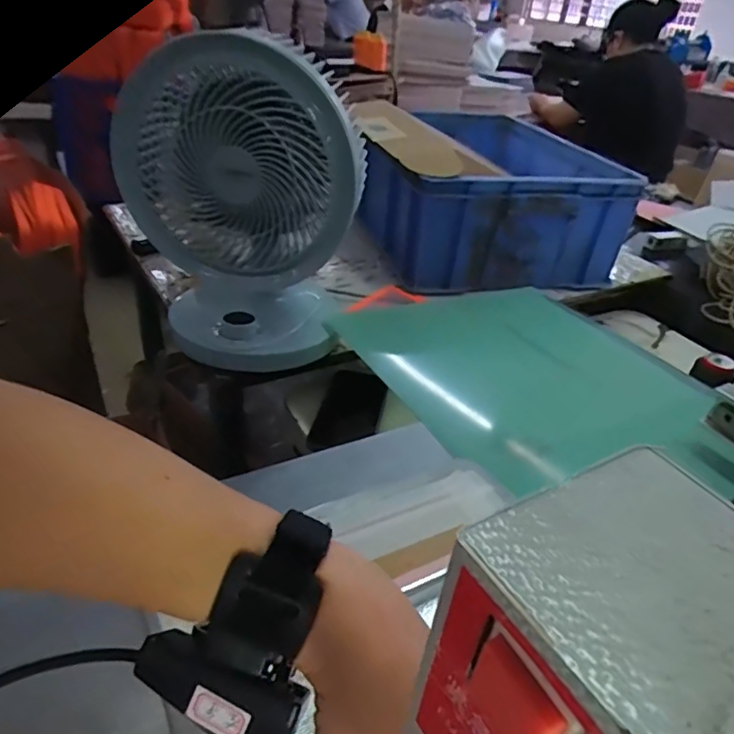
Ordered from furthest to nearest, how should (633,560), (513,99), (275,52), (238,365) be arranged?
(513,99)
(238,365)
(275,52)
(633,560)

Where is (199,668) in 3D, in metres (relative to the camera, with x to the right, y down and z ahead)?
(-0.068, 0.122, 0.233)

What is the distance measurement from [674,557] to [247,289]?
0.543 meters

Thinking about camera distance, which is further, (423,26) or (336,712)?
(423,26)

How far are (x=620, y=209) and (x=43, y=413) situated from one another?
0.797 m

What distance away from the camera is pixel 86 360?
1101 millimetres

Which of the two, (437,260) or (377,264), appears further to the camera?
(377,264)

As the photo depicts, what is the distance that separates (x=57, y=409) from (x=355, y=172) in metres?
0.358

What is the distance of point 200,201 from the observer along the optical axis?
0.576m

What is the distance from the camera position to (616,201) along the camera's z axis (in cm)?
80.7

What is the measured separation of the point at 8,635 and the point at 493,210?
26.63 inches

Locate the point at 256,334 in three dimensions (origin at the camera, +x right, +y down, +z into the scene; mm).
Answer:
(-115, -33, 596)

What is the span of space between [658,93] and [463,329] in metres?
1.696

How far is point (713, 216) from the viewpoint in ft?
3.450

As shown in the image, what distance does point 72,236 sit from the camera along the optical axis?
3.267 ft

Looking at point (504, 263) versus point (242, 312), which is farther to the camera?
point (504, 263)

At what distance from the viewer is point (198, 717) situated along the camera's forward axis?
0.228m

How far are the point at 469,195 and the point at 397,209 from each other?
0.148m

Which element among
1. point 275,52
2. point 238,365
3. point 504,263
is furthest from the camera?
point 504,263

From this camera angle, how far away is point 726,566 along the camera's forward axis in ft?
0.308

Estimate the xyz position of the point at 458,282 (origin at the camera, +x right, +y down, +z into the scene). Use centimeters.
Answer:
(13.0, -12.0, 81.8)

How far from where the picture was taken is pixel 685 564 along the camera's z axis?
9.4 centimetres

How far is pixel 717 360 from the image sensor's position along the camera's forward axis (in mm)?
648
